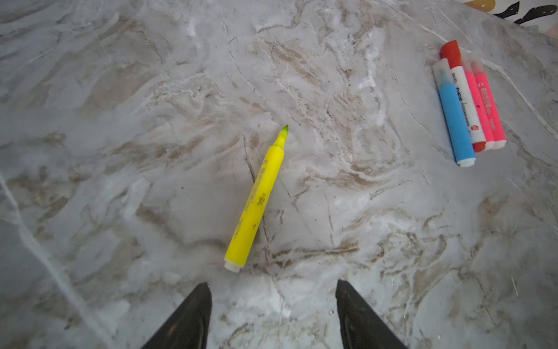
[INFO] tool tip to the blue pen at (454, 121): 0.280 m
[INFO] the yellow pen at (256, 199) from gripper fingertips: 0.072 m
[INFO] lateral correction for the red pen cap: right
[INFO] the white pen at (466, 102) L/R: right
[INFO] the red pen cap depth estimate: 0.256 m
[INFO] TCP vertical move in camera frame for the white pen at (466, 102): up
